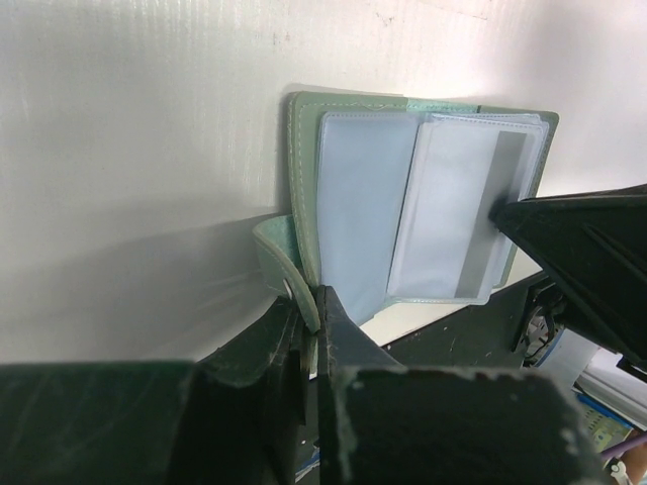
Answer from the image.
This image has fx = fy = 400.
Operator: In this picture, how far from the camera is the spot at (144,102)?
[a] 0.10m
[b] 0.06m
Robot: [a] 0.10m
Operator: Please estimate how far the spot at (354,201) lies from the spot at (282,361).
[a] 0.06m
[b] 0.09m
[c] 0.14m
[d] 0.04m
Robot: [b] 0.09m
Operator: How far away does the spot at (615,200) sit from the point where this was shot?
[a] 0.30m
[b] 0.15m
Robot: [b] 0.15m
Operator: How far does the spot at (116,184) lie from the point of view of this shot?
[a] 0.22m
[b] 0.44m
[c] 0.11m
Robot: [c] 0.11m
